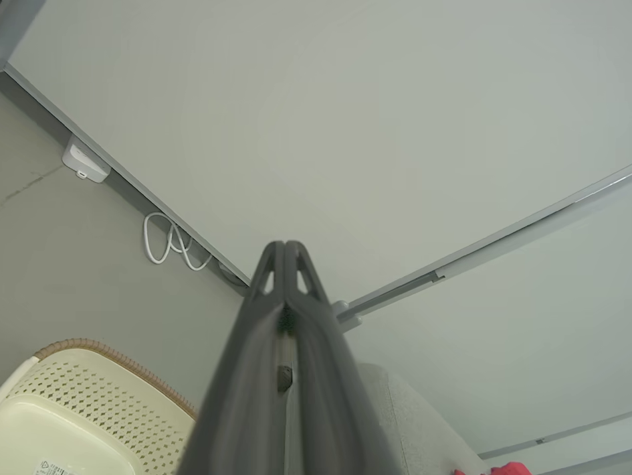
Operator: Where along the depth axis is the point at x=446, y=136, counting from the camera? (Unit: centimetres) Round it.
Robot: Close to 68cm.
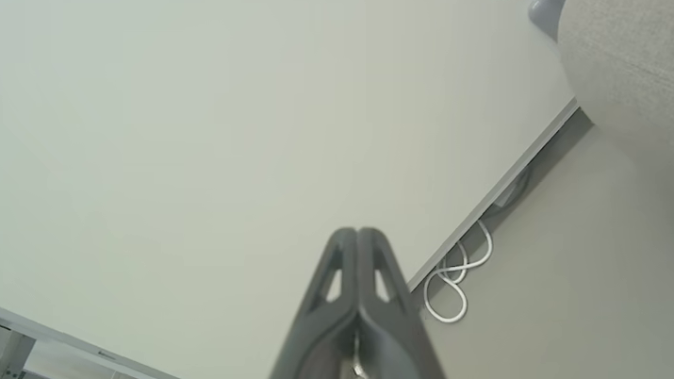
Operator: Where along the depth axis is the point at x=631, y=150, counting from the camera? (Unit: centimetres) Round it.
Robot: Close to 36cm.
